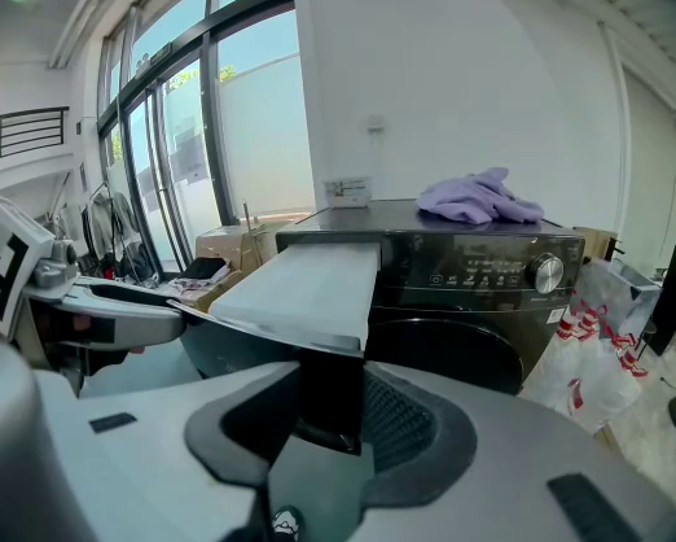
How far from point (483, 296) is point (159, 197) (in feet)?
8.870

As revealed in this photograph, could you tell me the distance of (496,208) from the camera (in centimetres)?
28.0

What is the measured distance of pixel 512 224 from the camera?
27.1 cm

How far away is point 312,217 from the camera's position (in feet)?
1.565

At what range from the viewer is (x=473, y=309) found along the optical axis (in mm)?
286

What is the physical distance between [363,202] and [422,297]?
0.347 meters

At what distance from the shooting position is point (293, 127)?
117.6 cm

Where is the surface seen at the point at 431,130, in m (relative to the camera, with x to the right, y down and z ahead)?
(0.481, -0.714, 0.812)

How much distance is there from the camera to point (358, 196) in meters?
0.538

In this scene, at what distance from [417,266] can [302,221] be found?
0.274 meters

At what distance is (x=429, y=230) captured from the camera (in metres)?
0.270

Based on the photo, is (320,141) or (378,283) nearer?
(378,283)

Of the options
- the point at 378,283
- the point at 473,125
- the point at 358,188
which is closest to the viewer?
the point at 378,283

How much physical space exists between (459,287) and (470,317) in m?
0.064

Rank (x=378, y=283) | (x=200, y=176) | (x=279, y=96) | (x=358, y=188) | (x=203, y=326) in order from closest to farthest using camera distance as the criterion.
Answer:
(x=203, y=326)
(x=378, y=283)
(x=358, y=188)
(x=279, y=96)
(x=200, y=176)

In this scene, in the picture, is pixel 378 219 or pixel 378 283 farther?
pixel 378 219

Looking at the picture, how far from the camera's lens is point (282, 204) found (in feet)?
4.732

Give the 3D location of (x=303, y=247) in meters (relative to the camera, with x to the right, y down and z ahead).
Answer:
(-0.061, -0.042, 0.339)

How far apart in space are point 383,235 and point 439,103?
101.7 centimetres

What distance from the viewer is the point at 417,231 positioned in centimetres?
27.4

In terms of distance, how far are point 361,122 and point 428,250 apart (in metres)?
0.951

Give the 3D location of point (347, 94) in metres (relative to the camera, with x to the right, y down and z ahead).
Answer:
(0.055, -0.926, 0.811)

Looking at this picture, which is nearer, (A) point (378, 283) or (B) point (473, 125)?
(A) point (378, 283)
